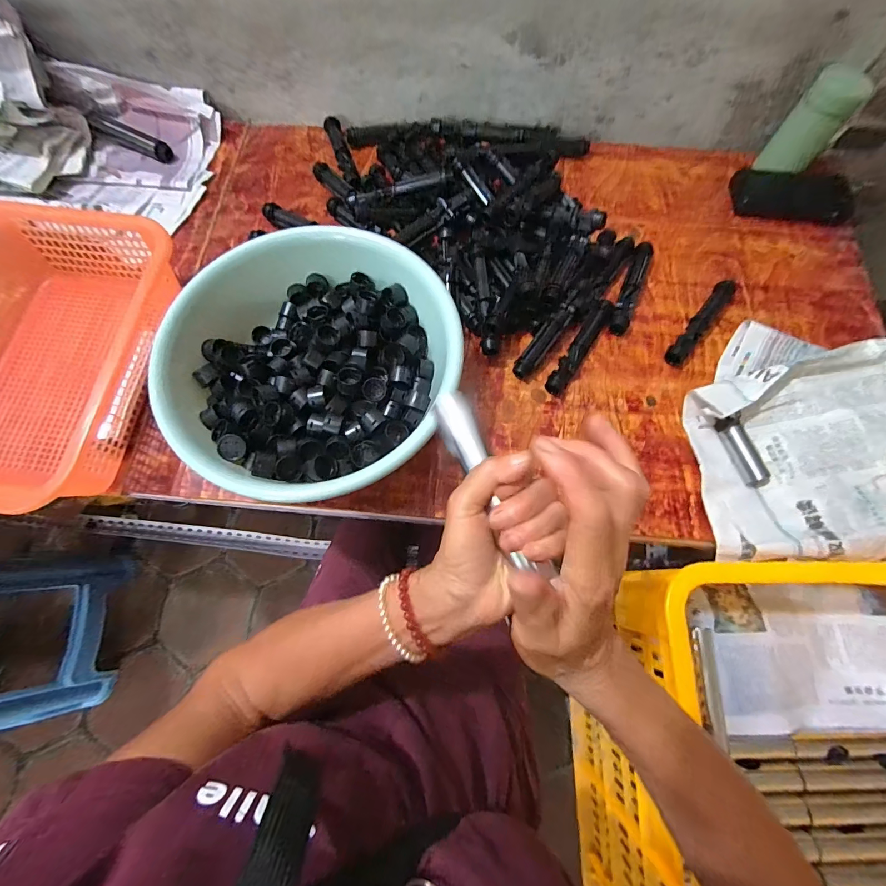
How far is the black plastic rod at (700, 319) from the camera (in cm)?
50.1
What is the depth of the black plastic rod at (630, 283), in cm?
51.6
